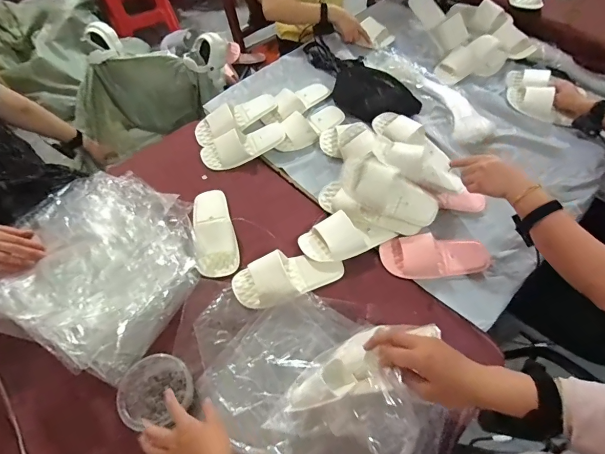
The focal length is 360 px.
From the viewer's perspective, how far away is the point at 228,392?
2.099 ft

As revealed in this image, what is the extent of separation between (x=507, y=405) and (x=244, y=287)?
51.8 centimetres

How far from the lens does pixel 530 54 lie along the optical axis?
3.371 feet

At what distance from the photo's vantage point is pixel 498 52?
3.466 ft

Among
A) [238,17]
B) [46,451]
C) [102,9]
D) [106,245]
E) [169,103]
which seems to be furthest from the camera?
[102,9]

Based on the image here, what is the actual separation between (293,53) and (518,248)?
2.819 ft

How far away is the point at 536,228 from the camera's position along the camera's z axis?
23.99 inches

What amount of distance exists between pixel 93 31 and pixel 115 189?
65.8cm

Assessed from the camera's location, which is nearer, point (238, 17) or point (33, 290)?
point (33, 290)

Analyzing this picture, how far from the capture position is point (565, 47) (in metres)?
1.029

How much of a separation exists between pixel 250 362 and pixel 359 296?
0.846ft

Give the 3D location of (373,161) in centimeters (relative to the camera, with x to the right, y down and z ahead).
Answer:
(15.5, -14.1, 76.6)

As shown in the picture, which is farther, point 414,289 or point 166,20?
point 166,20

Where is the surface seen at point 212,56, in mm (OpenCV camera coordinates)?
(-287, -552, 1184)

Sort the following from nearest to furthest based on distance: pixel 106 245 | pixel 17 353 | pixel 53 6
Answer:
pixel 17 353 → pixel 106 245 → pixel 53 6

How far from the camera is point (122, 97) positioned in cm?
128.4

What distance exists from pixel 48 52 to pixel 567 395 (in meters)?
2.268

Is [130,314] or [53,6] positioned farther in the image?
[53,6]

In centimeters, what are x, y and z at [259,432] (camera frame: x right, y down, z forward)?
(-7.2, 35.2, 62.0)

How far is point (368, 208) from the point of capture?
79.0cm

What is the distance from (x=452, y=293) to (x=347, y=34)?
0.861m

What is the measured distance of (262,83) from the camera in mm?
1091

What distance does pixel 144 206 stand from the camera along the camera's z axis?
32.25 inches
